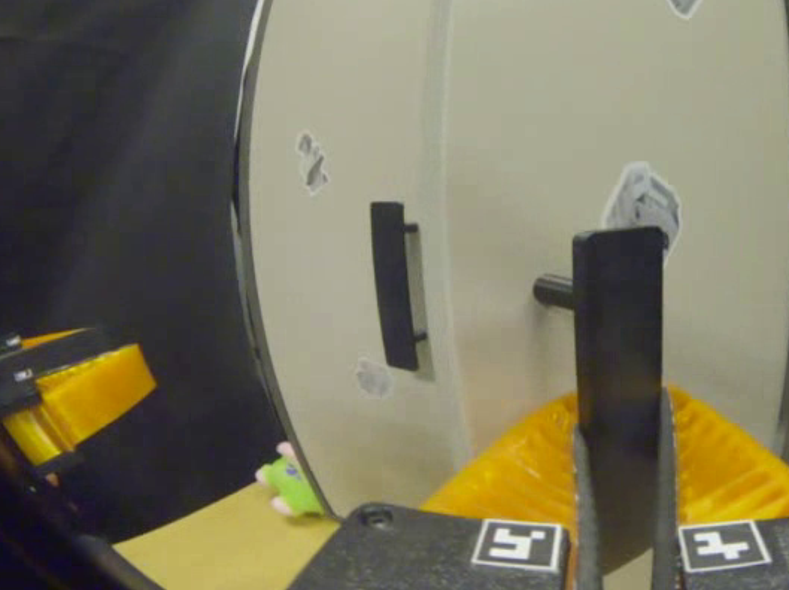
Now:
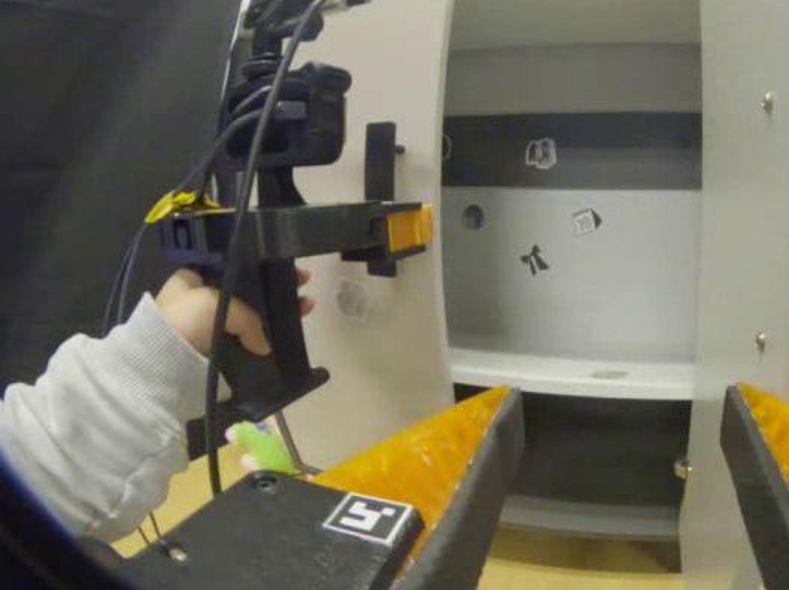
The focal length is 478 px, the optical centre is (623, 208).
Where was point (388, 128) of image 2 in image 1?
[395, 204]
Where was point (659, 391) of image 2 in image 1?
hidden
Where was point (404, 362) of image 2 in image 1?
[434, 441]
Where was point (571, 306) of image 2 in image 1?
hidden
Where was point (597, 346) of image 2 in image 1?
hidden
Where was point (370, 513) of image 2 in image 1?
on the gripper
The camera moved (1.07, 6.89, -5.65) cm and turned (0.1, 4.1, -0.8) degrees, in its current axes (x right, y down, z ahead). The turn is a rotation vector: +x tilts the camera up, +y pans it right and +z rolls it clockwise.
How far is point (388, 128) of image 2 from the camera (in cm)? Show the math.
Match in image 1: (395, 204)
Lens distortion: too large to triangulate
Depth: about 35.3 cm
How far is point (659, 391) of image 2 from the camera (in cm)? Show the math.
Match in image 1: hidden, so can't triangulate
Depth: about 38.1 cm
